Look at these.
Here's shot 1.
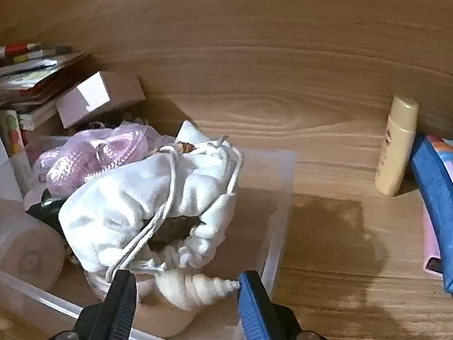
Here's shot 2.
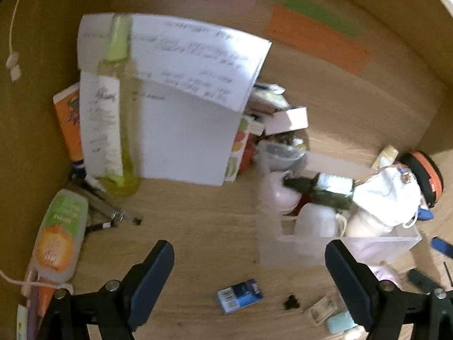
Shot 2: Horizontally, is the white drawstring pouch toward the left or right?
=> right
